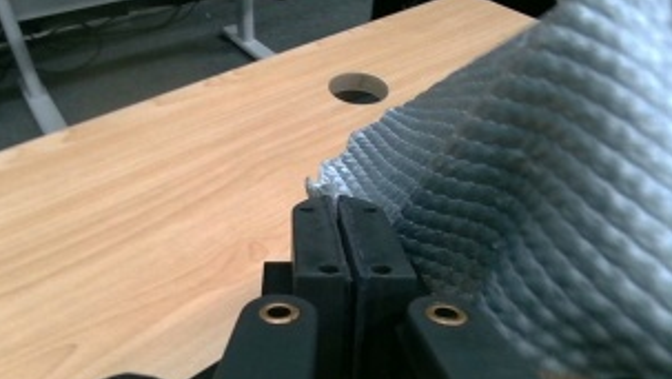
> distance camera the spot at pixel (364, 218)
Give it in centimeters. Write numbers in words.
Ten centimetres.
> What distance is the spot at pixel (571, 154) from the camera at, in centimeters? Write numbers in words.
Eight centimetres.
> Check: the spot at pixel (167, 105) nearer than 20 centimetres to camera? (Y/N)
N.
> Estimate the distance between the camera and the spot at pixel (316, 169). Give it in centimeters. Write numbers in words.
Thirty-three centimetres.
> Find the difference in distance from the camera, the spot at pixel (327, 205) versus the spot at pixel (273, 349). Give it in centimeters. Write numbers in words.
Five centimetres.
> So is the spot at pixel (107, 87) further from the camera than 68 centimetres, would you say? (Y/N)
Y.
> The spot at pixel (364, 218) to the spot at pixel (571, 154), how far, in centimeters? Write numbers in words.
Four centimetres.
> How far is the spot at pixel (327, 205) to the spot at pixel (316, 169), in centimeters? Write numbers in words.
Twenty-one centimetres.
